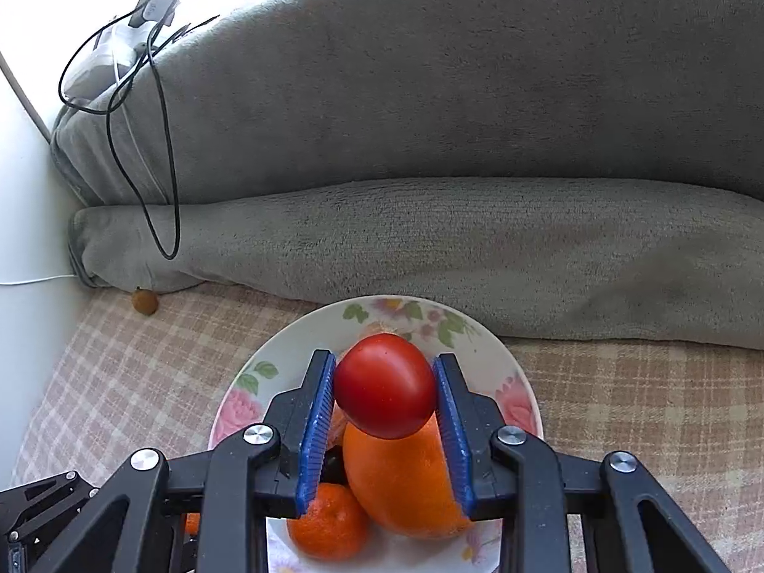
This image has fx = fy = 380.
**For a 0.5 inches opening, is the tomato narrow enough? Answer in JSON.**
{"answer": false}

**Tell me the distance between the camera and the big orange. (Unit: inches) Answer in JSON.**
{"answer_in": 4.8}

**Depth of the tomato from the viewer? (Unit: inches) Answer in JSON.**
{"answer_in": 4.0}

